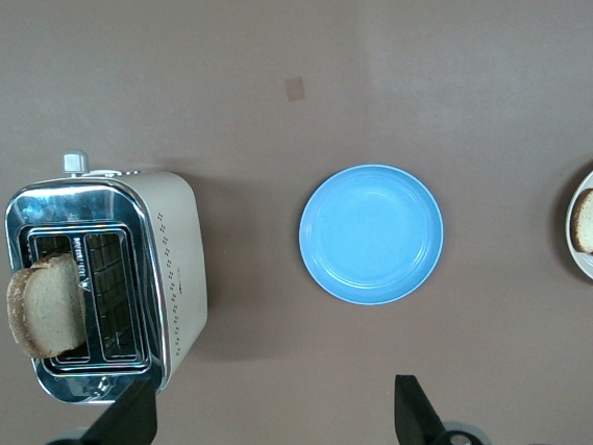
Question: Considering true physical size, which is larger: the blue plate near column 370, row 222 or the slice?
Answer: blue plate

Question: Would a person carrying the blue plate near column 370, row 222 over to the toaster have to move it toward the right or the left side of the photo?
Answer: left

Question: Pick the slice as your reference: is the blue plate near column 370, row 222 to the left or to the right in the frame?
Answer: right

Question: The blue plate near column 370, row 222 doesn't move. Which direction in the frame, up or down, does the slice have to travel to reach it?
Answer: up

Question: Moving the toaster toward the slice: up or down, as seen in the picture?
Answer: down

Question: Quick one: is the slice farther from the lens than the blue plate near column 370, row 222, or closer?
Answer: closer

